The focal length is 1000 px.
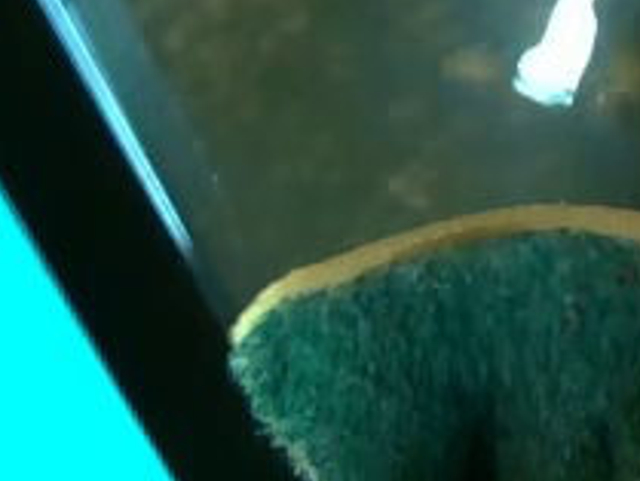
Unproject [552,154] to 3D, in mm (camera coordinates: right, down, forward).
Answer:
(49, -18, 206)

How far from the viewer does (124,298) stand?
230 millimetres

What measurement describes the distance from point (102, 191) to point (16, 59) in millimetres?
32

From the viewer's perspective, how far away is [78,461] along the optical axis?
0.961 ft

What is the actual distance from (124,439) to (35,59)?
108mm

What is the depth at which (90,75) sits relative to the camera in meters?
0.238

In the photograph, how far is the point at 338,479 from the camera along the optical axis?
0.087 metres

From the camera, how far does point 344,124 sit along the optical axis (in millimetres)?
221

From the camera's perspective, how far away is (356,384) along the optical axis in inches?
3.50

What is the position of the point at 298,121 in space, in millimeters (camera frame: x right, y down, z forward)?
(-3, -26, 225)

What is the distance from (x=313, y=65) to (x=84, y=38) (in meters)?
0.053

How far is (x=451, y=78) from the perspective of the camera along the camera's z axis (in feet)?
0.684

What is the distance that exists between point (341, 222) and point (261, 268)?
0.079ft

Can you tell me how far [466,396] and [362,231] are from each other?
0.478 ft

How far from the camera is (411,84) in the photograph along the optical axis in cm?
21.2

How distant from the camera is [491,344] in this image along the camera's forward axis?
85 millimetres

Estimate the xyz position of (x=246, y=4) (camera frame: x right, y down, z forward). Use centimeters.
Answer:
(-1.4, -5.0, 22.0)
